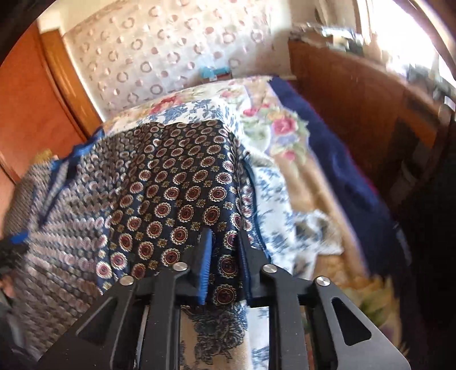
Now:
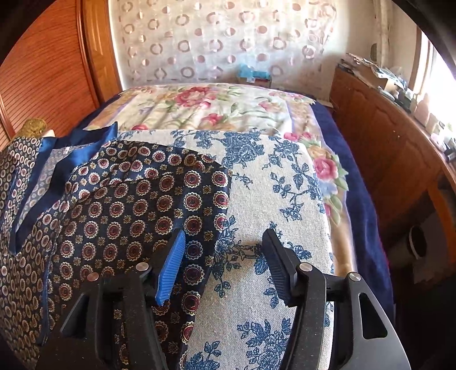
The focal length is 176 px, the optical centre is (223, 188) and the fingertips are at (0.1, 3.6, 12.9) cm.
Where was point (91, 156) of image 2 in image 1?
[90, 148]
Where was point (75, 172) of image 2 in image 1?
[82, 158]
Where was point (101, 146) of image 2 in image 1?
[96, 142]
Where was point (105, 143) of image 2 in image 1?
[98, 140]
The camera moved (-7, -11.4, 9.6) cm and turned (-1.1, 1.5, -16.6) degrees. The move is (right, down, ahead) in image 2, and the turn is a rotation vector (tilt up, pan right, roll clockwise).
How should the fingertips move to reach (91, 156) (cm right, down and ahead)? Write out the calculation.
Match in image 1: (90, 148)
Lens distortion: too large to triangulate
Depth by eye ≈ 16.5 cm
Right of the camera ≈ -16.0 cm
Down from the camera ≈ -3.9 cm
From the fingertips = (right, down, depth) − fingertips = (-16.0, -3.9, 16.5) − (0.1, 3.6, 12.9) = (-16.1, -7.5, 3.6) cm
Between the fingers? no
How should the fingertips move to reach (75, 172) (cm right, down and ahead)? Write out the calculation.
Match in image 1: (82, 158)
Lens distortion: too large to triangulate
Depth by eye ≈ 14.5 cm
Right of the camera ≈ -16.7 cm
Down from the camera ≈ -1.9 cm
From the fingertips = (right, down, depth) − fingertips = (-16.7, -1.9, 14.5) − (0.1, 3.6, 12.9) = (-16.8, -5.5, 1.6) cm
Between the fingers? no
